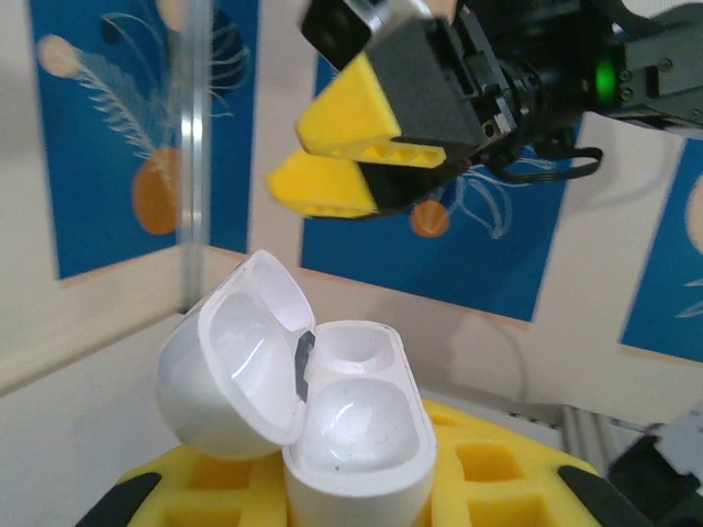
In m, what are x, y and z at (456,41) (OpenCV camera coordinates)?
(0.045, -0.096, 0.187)

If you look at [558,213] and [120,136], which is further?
[120,136]

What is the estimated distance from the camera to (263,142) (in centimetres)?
77.9

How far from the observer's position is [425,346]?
0.757 metres

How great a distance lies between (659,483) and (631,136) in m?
0.437

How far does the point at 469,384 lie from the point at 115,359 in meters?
0.582

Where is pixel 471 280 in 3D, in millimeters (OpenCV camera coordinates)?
(193, 31, 700)

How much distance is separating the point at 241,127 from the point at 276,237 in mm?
210

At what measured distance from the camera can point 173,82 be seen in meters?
0.759

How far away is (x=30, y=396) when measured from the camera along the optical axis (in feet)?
1.881

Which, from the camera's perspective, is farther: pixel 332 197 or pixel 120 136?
pixel 120 136

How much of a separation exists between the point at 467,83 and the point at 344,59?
9.1 cm

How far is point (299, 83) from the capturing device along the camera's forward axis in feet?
2.388

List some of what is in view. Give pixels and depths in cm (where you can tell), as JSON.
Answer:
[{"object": "white charging case", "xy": [363, 490], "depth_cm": 5.2}, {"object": "lid", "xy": [236, 373]}]

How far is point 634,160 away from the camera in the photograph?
58.4cm

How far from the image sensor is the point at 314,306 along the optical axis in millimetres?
822

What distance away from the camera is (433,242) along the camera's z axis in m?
0.708

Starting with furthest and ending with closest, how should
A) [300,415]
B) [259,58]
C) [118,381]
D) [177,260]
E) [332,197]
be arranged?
[177,260], [259,58], [118,381], [332,197], [300,415]
